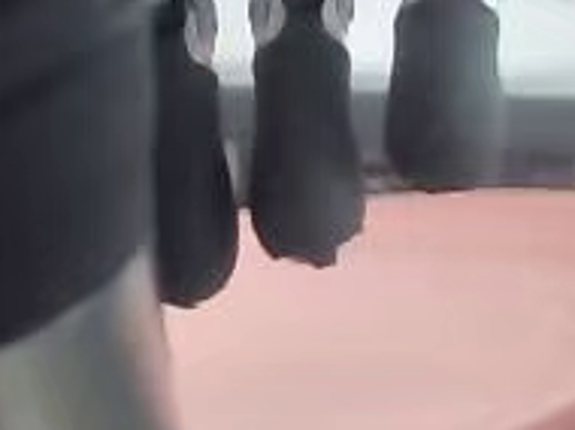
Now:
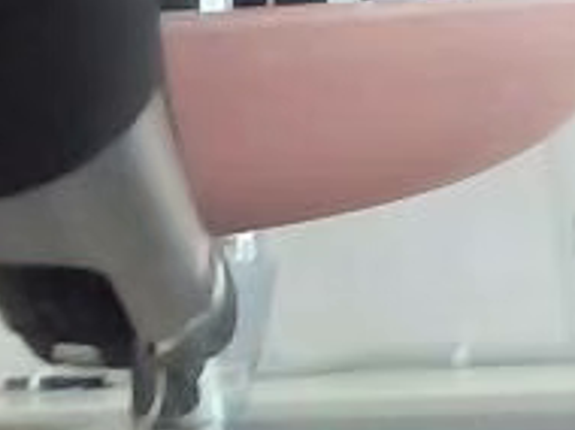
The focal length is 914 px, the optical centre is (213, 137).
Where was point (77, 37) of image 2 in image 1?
on the gripper
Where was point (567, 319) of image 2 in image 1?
hidden
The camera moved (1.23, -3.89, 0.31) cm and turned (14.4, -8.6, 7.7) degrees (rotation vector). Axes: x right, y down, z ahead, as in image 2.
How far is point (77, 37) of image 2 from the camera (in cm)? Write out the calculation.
Same point in image 1: it moves with the camera, so can't triangulate
Depth ~ 6.6 cm
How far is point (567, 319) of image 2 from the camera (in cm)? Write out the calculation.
Same point in image 1: hidden, so can't triangulate
Depth ~ 41.6 cm
